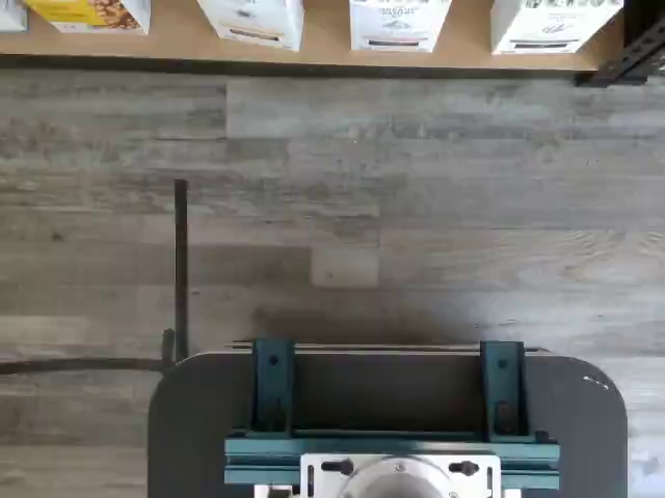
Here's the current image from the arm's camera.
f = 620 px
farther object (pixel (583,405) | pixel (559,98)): Pixel (559,98).
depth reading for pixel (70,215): 1002 millimetres.
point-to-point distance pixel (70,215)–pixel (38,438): 355 millimetres.
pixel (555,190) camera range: 983 millimetres.
